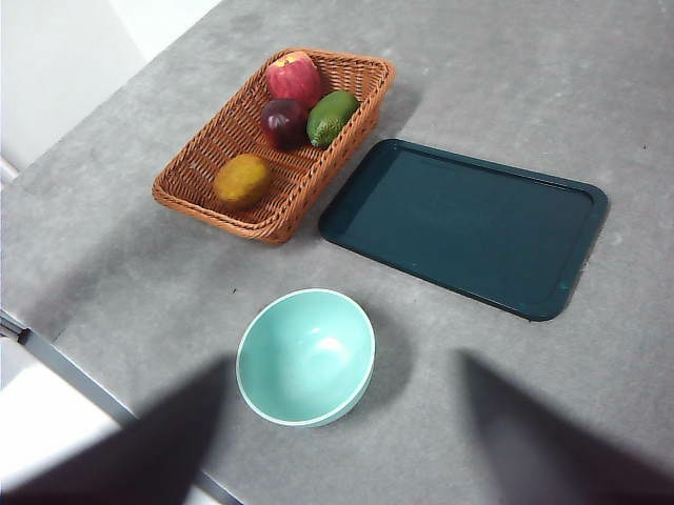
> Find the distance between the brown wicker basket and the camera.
24.4 in
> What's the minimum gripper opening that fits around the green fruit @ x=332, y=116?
1.7 in
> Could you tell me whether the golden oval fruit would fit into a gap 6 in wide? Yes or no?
yes
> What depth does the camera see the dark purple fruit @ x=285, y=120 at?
22.4 in
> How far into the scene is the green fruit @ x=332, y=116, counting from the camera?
22.0 in
